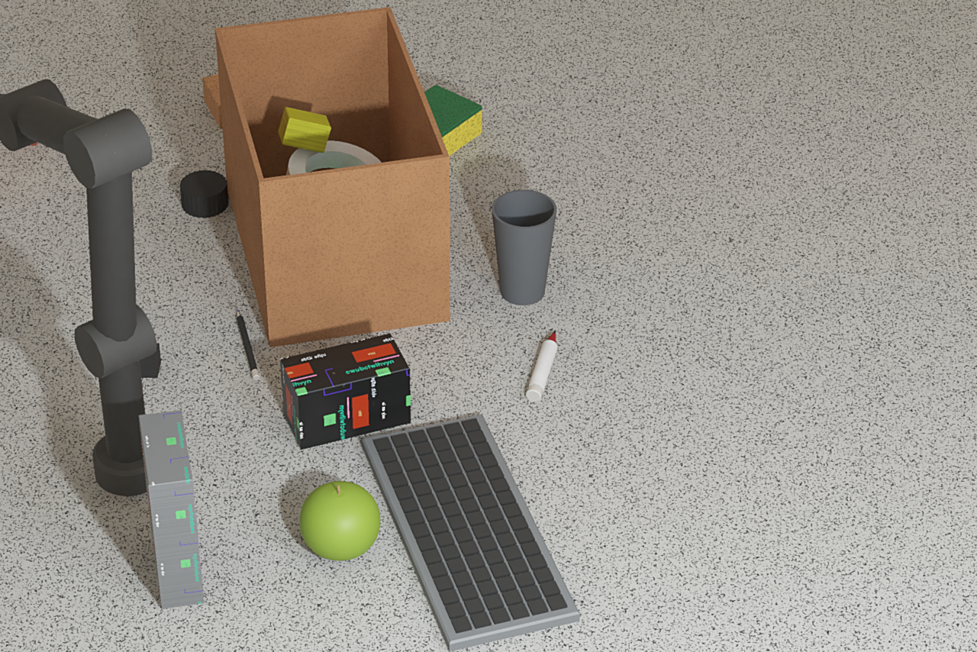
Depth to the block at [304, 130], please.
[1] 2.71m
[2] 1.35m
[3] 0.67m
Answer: 1
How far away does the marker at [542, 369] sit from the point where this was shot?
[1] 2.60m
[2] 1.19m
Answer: 1
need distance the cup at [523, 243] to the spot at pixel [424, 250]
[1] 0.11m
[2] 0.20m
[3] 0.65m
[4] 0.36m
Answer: 1
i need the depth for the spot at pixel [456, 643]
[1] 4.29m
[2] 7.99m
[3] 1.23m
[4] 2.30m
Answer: 4
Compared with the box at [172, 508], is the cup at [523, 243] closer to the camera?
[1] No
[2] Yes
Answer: 1
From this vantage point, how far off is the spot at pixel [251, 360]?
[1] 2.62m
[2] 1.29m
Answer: 1
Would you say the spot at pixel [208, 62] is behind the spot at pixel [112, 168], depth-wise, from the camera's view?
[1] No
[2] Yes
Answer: 2
